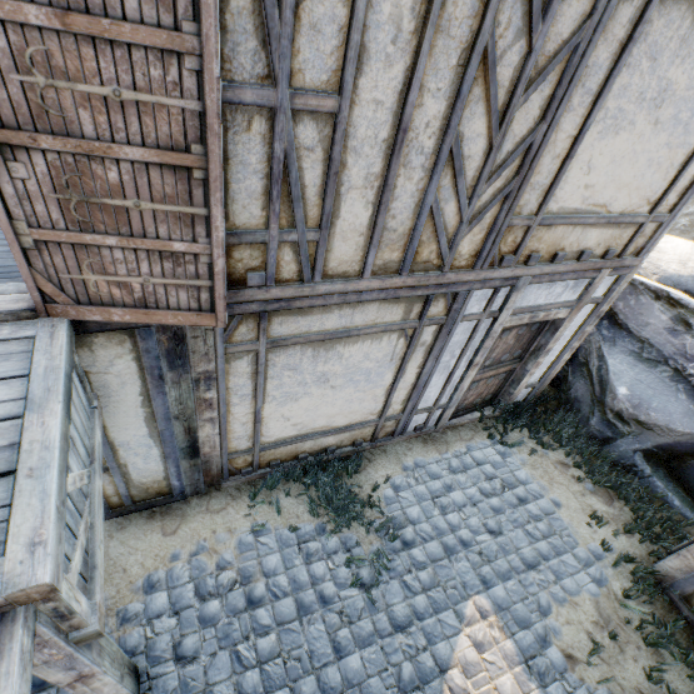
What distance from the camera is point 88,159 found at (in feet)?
6.76

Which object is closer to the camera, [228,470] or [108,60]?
[108,60]

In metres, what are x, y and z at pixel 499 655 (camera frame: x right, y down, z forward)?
(1.69, 3.43, 4.32)

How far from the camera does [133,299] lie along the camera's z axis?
8.68 ft

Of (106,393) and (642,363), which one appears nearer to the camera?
(106,393)

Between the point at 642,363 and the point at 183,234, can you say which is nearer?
the point at 183,234

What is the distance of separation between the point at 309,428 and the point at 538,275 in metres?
3.28

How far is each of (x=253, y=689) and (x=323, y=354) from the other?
3.34m

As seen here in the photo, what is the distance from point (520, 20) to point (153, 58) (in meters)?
2.36

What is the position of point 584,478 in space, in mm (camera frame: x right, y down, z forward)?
(3679, 2050, 6203)

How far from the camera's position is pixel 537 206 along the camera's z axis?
3.99 meters

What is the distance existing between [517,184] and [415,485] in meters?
4.05

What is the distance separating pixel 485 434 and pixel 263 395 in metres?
4.14

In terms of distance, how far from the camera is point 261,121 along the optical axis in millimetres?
2521

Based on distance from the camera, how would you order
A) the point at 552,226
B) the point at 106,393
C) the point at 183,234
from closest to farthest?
1. the point at 183,234
2. the point at 106,393
3. the point at 552,226

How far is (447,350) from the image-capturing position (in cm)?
510

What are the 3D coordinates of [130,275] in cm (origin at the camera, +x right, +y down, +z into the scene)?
(-137, -45, 253)

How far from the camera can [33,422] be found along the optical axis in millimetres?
2067

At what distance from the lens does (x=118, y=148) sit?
205cm

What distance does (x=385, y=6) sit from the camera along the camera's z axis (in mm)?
2390

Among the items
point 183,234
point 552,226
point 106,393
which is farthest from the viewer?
point 552,226

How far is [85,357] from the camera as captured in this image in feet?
10.1

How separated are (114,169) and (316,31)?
53.6 inches
